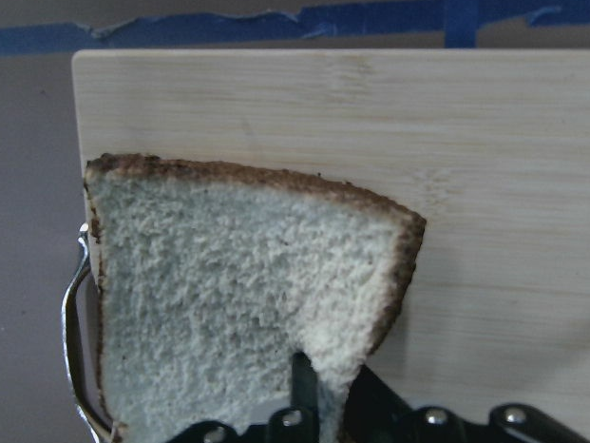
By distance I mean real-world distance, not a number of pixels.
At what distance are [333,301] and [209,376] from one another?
0.170 ft

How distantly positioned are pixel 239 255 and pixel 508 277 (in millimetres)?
90

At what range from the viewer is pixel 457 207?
0.473 feet

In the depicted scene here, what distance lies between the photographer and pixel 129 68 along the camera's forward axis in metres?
0.151

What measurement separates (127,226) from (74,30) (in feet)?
0.258

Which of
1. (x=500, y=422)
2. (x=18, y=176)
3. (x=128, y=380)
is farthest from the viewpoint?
(x=18, y=176)

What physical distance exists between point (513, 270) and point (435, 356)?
4.1 centimetres

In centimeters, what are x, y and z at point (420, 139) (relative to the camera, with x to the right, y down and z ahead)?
(4.0, -2.6, 14.1)

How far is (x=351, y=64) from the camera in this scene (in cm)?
13.9

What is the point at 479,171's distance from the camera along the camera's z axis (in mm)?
141

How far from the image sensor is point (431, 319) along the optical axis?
0.507ft

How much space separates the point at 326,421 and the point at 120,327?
75 mm

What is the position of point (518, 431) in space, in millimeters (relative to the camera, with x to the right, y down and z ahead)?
(51, 48, 100)

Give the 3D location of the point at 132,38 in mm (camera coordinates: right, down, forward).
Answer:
(-58, -66, 159)

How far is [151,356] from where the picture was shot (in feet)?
0.496

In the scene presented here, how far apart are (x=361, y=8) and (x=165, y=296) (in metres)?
0.114

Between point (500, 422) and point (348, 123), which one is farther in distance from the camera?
point (348, 123)

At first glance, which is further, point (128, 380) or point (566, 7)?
point (128, 380)

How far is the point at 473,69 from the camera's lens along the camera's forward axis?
0.134m

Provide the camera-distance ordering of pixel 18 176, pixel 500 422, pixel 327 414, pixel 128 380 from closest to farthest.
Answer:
pixel 500 422
pixel 327 414
pixel 128 380
pixel 18 176

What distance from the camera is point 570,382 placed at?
0.151 m

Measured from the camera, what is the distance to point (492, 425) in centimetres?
10.4
